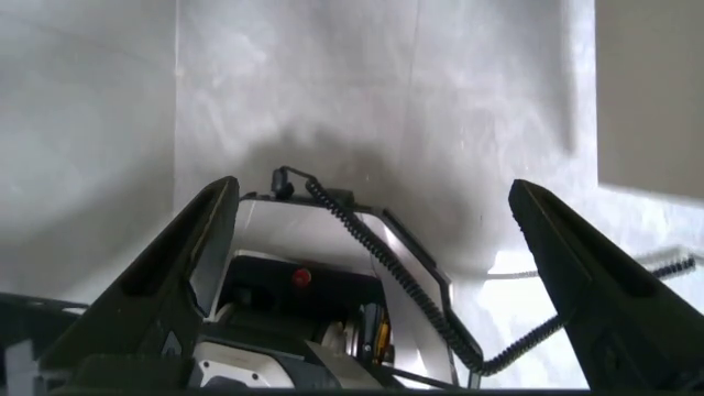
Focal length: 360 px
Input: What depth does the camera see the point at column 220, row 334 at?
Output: 46.1 cm
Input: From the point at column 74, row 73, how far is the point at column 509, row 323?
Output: 100.3 cm
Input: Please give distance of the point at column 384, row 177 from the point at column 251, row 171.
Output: 31.6 cm
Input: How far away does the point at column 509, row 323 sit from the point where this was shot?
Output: 78.7 cm
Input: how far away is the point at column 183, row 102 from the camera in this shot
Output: 86.5 cm
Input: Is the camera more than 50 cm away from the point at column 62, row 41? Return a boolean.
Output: true
